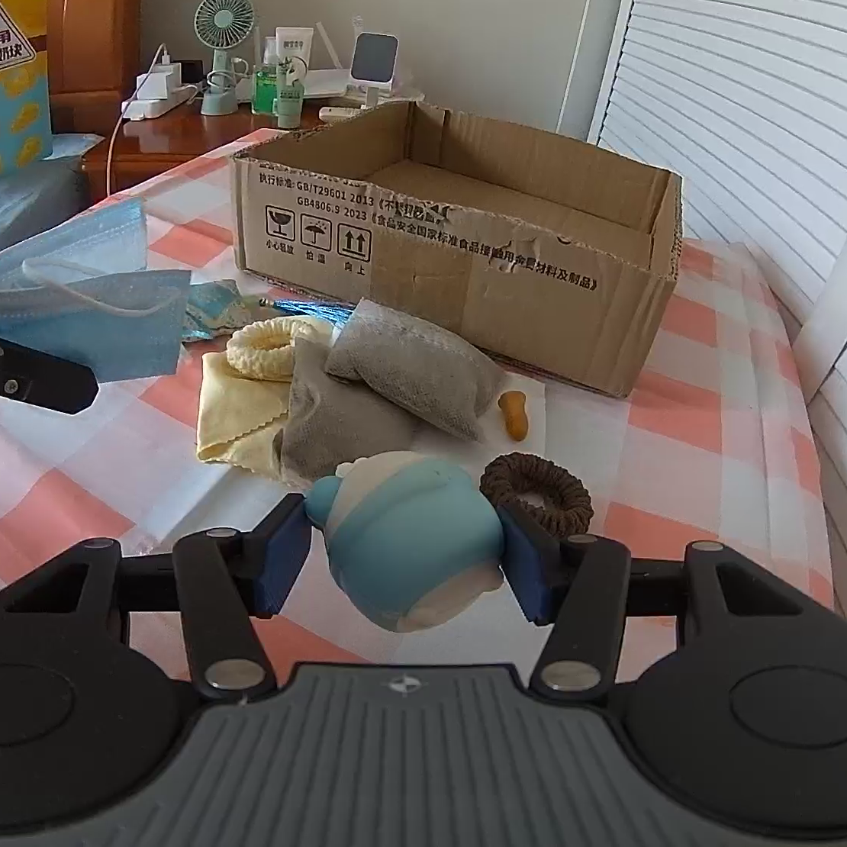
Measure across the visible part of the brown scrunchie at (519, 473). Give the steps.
Real size ≈ 4.7 cm
Edges: (487, 466), (591, 519)
Size in pixels = √((591 − 487)² + (519 − 466)²) = 117 px
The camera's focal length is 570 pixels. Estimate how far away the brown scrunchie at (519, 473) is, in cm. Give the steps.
Depth = focal length × real size ÷ size in pixels = 570 × 4.7 ÷ 117 = 22.9 cm
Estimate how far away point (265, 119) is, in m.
0.798
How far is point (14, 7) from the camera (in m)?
0.505
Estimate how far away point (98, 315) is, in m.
0.163
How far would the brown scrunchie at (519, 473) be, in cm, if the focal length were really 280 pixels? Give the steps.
Depth = focal length × real size ÷ size in pixels = 280 × 4.7 ÷ 117 = 11.2 cm
